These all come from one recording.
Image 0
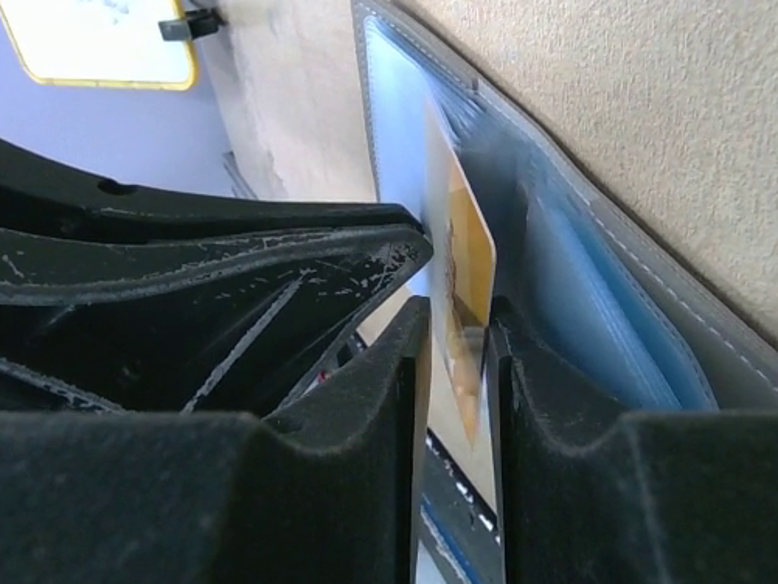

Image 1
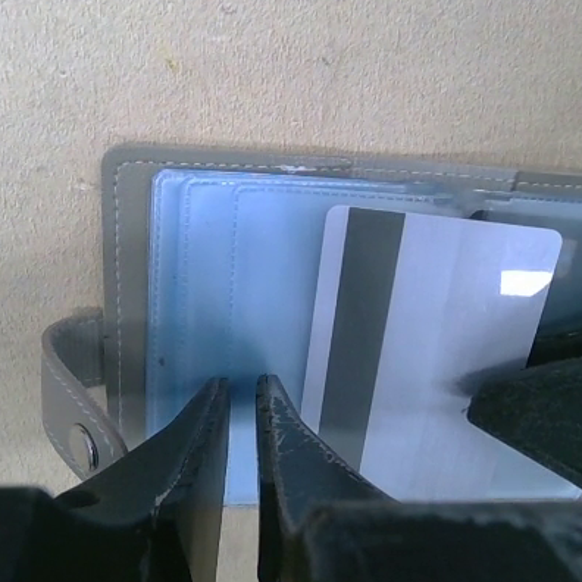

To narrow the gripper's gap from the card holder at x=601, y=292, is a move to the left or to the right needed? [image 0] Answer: right
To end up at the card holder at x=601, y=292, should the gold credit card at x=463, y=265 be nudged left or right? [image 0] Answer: right
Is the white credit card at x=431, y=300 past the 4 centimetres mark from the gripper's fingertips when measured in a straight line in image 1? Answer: Yes.
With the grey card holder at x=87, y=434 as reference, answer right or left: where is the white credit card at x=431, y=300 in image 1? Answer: right
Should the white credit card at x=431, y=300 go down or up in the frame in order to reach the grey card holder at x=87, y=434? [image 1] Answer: down
